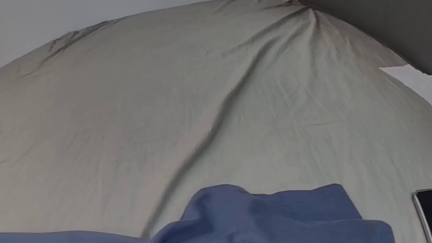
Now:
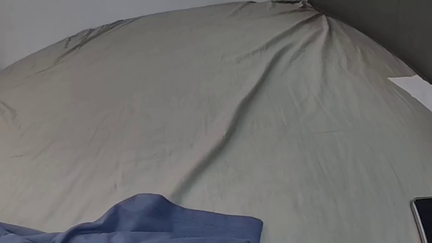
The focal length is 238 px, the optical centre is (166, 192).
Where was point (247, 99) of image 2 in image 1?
[233, 93]
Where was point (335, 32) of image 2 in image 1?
[323, 24]
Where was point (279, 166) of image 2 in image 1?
[269, 162]
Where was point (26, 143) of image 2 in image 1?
[8, 149]
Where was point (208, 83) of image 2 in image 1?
[193, 78]
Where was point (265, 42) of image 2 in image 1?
[251, 36]
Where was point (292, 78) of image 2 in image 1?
[280, 70]
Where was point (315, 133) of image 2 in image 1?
[306, 126]
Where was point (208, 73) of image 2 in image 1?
[192, 69]
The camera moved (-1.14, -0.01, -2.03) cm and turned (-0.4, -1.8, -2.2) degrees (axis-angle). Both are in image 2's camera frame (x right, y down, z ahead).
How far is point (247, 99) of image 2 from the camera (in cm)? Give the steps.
Match in image 1: (233, 93)
Lens distortion: too large to triangulate
Estimated depth ≈ 37.4 cm
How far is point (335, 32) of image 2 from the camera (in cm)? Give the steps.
Match in image 1: (323, 24)
Lens distortion: too large to triangulate
Estimated depth ≈ 54.8 cm
